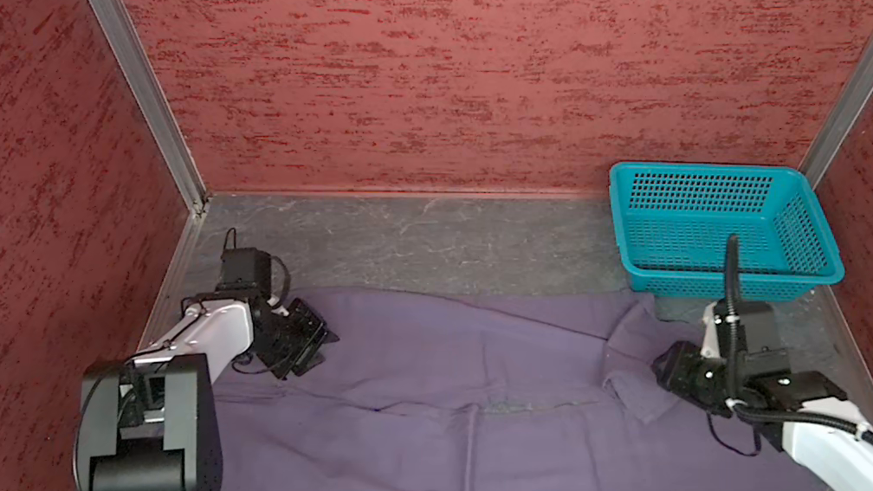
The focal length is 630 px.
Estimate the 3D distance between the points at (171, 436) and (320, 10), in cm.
70.3
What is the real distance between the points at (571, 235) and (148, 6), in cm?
79.8
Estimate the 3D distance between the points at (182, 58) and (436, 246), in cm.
53.2
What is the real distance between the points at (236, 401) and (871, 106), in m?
1.130
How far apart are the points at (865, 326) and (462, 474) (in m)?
0.740
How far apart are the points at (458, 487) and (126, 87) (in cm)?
83.2
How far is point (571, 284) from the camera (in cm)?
110.7
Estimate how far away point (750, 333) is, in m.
0.676
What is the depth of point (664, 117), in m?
1.123
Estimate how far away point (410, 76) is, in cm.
105.8
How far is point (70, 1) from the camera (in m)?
0.894
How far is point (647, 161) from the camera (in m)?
1.206
